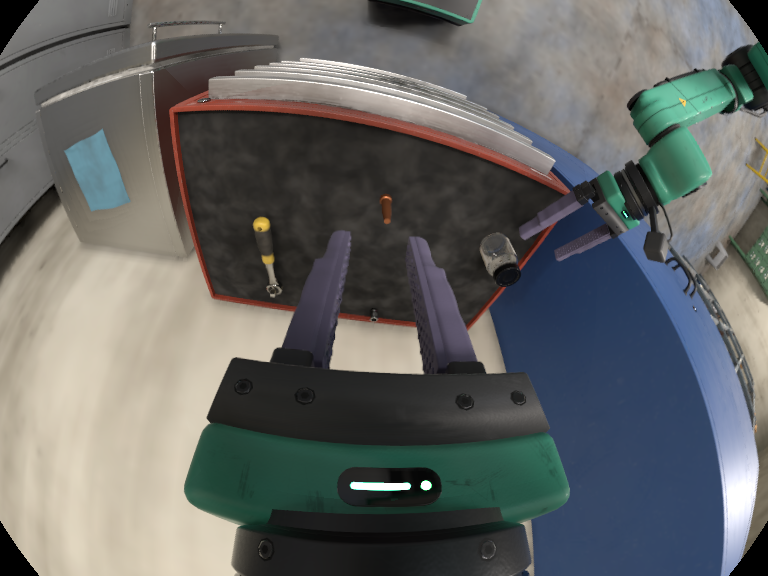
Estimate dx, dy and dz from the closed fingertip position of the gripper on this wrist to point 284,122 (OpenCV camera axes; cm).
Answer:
(-13.3, -20.1, 14.0)

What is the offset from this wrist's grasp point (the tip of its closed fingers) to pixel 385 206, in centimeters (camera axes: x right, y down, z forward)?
(0.6, -9.4, 22.0)

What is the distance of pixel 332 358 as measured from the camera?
580 millimetres

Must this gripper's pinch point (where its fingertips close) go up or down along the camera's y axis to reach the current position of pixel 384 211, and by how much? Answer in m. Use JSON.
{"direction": "up", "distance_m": 0.084}

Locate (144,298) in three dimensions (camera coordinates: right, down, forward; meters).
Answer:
(-0.629, 0.028, 0.515)

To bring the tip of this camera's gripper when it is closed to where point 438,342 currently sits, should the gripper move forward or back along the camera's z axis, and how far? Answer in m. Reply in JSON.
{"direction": "back", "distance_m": 0.077}

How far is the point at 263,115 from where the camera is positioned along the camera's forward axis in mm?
293

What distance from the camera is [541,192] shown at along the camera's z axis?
39.5 centimetres

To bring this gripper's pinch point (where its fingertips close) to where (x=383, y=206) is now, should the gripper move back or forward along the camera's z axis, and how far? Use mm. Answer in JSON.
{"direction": "forward", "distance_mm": 223}

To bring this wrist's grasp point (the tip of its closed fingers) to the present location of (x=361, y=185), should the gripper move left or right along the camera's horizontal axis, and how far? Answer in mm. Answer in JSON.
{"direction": "left", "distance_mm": 31}

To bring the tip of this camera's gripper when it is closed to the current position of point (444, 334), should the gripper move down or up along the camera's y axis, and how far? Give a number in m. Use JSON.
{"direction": "down", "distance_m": 0.042}

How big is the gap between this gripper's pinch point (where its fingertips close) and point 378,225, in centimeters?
29.9

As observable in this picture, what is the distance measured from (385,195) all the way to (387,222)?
0.058m

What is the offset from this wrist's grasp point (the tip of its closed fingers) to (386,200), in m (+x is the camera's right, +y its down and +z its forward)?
(0.007, -0.107, 0.230)

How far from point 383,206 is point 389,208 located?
1.0cm

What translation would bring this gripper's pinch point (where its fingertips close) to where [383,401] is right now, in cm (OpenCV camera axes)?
(0.3, 5.1, -10.9)

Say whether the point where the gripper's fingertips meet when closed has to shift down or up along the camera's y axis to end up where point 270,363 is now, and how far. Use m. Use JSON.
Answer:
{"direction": "down", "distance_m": 0.045}

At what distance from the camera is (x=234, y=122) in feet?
0.962

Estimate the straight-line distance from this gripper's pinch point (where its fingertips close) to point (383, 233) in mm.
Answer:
309
